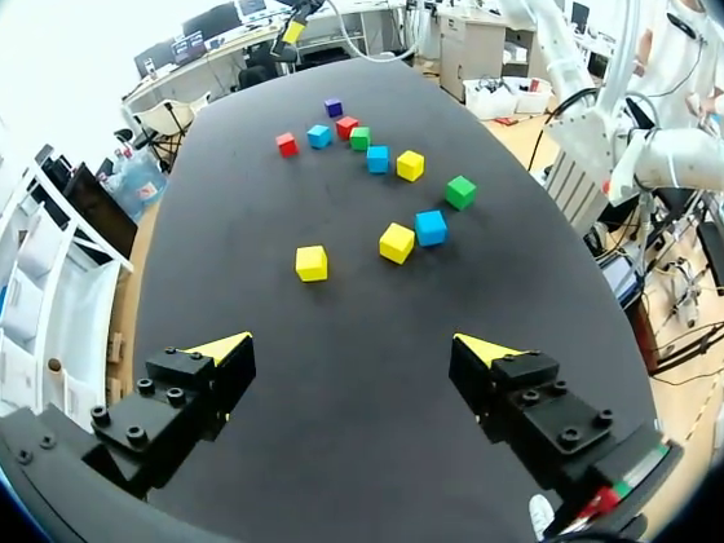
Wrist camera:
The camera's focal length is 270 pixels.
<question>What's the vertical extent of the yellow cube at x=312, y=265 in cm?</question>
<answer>3 cm</answer>
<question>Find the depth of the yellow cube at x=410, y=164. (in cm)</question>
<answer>38 cm</answer>
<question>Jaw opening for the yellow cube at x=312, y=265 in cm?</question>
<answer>4 cm</answer>
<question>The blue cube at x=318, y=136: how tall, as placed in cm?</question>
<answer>3 cm</answer>
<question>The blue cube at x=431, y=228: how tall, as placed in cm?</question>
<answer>3 cm</answer>
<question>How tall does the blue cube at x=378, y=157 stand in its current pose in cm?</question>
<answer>3 cm</answer>
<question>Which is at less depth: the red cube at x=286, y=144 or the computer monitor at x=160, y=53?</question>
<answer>the red cube</answer>
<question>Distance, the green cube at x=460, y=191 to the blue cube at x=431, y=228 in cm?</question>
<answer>8 cm</answer>
